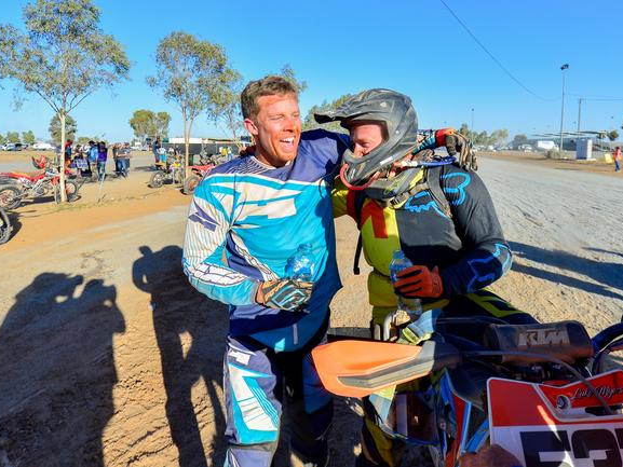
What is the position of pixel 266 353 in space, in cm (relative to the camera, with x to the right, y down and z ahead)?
(-24, 63, 223)

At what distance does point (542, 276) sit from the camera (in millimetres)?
6027

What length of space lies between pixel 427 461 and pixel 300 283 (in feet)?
5.62

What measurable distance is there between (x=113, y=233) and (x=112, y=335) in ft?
19.7

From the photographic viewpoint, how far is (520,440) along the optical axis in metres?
0.94

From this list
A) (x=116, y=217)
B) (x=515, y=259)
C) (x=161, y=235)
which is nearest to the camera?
(x=515, y=259)

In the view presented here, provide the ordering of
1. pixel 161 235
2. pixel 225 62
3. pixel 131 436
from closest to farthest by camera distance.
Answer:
pixel 131 436, pixel 161 235, pixel 225 62

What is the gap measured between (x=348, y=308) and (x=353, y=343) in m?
3.98

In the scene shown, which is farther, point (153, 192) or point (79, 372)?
point (153, 192)

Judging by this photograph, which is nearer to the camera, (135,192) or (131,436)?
(131,436)

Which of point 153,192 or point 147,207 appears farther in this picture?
point 153,192

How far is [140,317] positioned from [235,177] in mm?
3576

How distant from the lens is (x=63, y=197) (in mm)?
14690

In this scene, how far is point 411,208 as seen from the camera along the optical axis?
6.62 ft

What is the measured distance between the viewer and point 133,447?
2944 mm

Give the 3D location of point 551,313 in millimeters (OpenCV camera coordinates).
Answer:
(2722, 906, 4691)

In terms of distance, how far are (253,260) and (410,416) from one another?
1.07 meters

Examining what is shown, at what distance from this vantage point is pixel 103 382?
3.73m

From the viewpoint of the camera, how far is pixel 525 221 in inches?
390

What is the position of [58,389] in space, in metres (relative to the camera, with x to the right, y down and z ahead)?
(-2.12, 1.32, 3.61)

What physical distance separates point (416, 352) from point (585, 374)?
1.71 ft

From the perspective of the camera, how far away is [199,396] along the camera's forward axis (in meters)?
3.51

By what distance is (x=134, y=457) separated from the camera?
9.33ft
